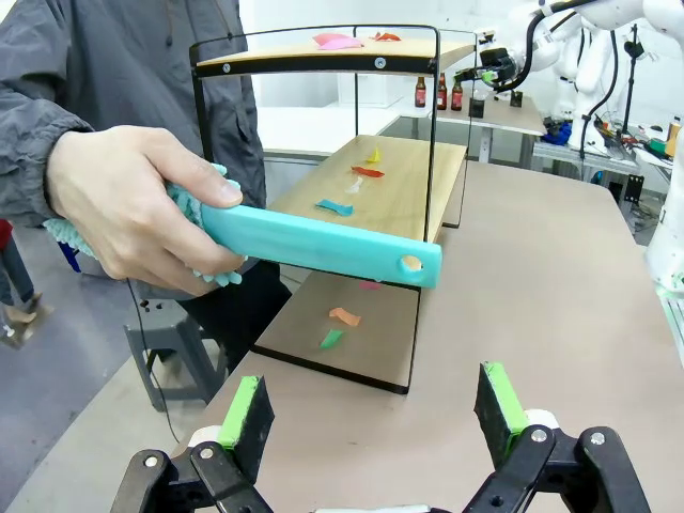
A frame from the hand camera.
Query: Is the shelf at column 369, row 187 less than 89 cm out from the lens? Answer yes or no.
Result: yes
Query: what depth is the duster handle at column 321, row 244 at
Measure in cm.
Result: 18.6 cm
Query: From this vantage point, how far off is the spot at pixel column 502, row 285? Measure in cm.
Result: 57.0 cm
Query: So how far away from us is the spot at pixel column 297, row 161 in this picture? Measure in cm.
Result: 118.9 cm
Query: From the camera, how far is the spot at pixel column 146, row 444? Measure in cm.
Result: 119.5 cm
Query: Need depth of the spot at pixel column 87, row 270 from the camera. Measure in cm.
Result: 211.5 cm
Query: The spot at pixel column 305, row 455 vs the spot at pixel column 530, row 110, which is nearer the lens?
Result: the spot at pixel column 305, row 455
Query: What's the camera depth reading for the spot at pixel column 671, row 271? Measure in cm.
Result: 71.5 cm
